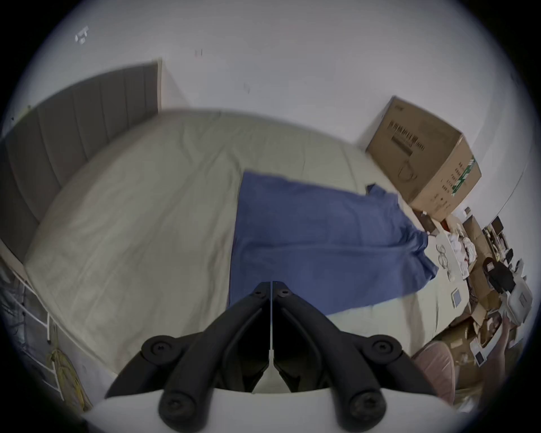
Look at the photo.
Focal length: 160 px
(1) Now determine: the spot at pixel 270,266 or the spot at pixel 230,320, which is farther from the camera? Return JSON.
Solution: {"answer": "spot at pixel 270,266"}
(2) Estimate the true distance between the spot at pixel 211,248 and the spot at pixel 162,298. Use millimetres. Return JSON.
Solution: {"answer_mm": 127}
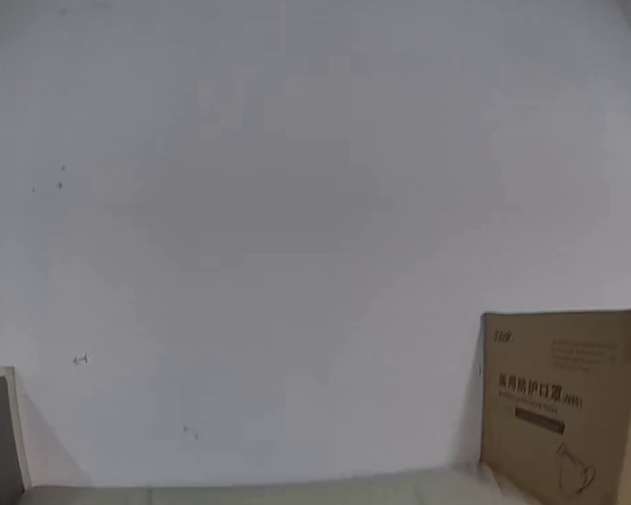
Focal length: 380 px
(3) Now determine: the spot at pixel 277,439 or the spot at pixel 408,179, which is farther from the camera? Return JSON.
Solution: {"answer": "spot at pixel 408,179"}
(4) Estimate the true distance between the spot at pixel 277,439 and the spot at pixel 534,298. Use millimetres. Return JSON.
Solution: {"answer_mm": 997}
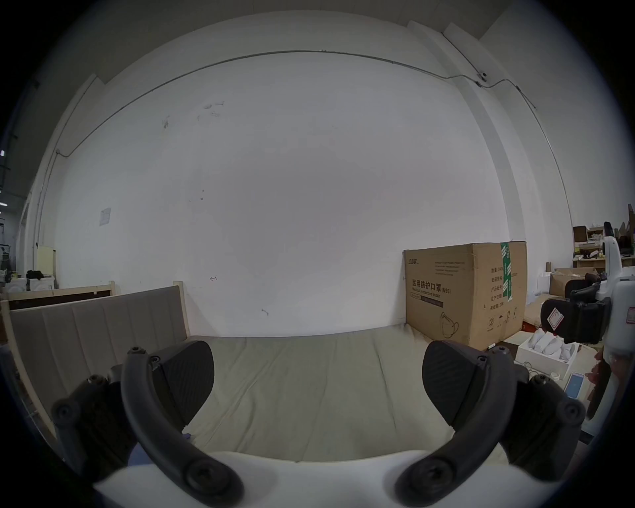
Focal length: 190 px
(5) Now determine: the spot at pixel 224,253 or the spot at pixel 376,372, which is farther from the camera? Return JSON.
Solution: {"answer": "spot at pixel 224,253"}
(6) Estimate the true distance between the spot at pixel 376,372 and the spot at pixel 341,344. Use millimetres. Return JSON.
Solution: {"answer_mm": 327}
